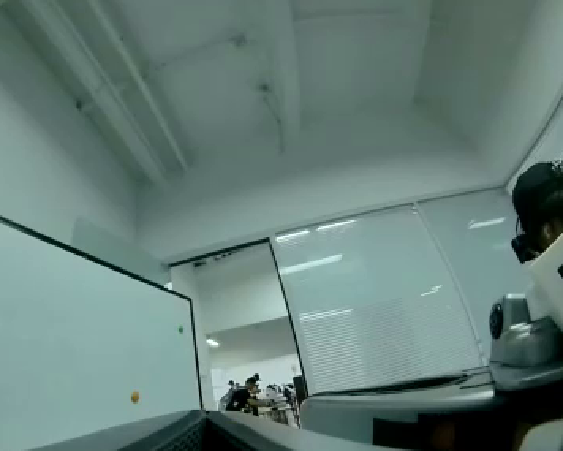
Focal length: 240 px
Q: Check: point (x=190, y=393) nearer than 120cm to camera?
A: Yes.
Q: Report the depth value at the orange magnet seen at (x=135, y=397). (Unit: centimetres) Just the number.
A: 46.6
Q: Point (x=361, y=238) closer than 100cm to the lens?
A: No.
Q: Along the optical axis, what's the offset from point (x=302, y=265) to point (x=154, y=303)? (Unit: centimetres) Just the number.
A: -105.6
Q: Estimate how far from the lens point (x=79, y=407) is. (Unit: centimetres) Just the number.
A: 30.2
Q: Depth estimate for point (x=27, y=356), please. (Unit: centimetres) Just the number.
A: 25.2
